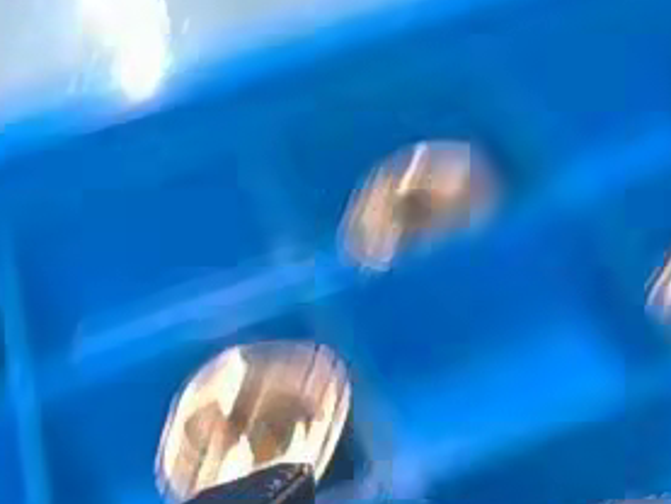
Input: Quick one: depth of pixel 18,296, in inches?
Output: about 8.0 inches
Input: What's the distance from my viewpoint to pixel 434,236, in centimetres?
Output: about 21.1 centimetres
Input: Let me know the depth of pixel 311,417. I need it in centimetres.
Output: about 17.6 centimetres
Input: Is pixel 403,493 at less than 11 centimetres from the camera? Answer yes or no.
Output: no
